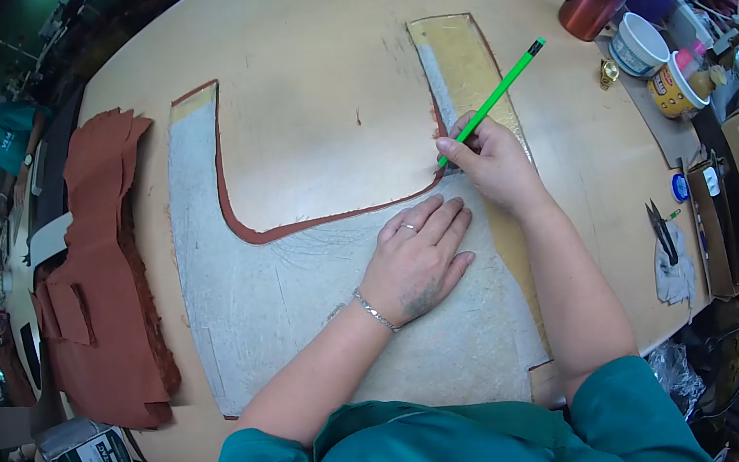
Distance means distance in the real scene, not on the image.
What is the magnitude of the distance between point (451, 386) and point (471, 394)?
0.027 meters

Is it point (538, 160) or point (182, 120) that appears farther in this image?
point (182, 120)

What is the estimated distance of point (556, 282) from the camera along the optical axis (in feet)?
0.734

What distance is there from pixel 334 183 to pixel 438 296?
164mm

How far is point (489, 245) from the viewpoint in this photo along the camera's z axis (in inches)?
11.76

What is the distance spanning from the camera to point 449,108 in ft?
1.034

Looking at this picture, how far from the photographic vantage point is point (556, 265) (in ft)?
0.725

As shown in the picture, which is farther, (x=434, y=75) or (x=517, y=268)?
(x=434, y=75)

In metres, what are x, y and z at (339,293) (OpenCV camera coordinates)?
(-0.033, 0.067, 0.315)

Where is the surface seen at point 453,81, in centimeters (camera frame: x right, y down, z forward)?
(9.8, -18.4, 31.8)

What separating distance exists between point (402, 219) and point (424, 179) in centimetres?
5.8

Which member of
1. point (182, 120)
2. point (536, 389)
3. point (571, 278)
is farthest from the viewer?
point (182, 120)

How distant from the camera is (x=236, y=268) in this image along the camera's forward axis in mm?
330

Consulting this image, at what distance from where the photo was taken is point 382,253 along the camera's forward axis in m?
0.283

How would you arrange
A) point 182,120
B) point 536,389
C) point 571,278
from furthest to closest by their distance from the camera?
point 182,120
point 536,389
point 571,278

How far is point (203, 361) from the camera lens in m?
0.325

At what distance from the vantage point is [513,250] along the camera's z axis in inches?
11.48

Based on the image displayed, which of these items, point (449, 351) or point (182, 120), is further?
point (182, 120)

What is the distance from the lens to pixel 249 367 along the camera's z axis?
31.9cm

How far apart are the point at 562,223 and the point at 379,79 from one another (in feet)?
0.857

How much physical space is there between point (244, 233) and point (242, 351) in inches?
5.67

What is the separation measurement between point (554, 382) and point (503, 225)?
20.3 cm

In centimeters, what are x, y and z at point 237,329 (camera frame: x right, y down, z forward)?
(-16.4, 11.7, 32.4)
